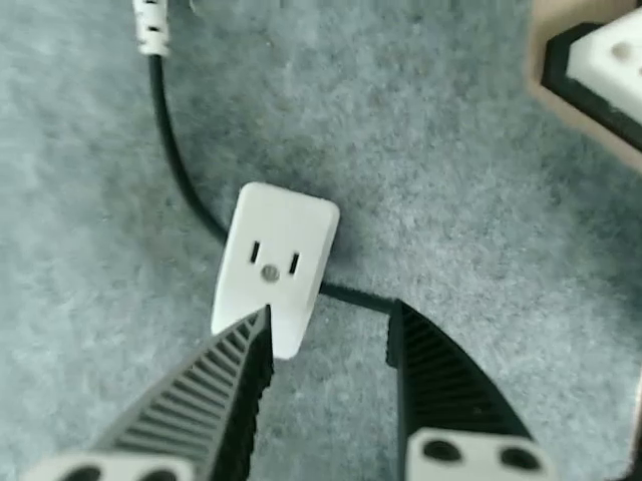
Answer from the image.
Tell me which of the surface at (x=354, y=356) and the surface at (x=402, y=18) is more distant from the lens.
surface at (x=354, y=356)
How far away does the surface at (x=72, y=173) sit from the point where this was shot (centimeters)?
16.2
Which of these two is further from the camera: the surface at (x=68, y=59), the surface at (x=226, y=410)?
surface at (x=68, y=59)
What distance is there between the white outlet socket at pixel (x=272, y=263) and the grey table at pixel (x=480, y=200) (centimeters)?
7.1
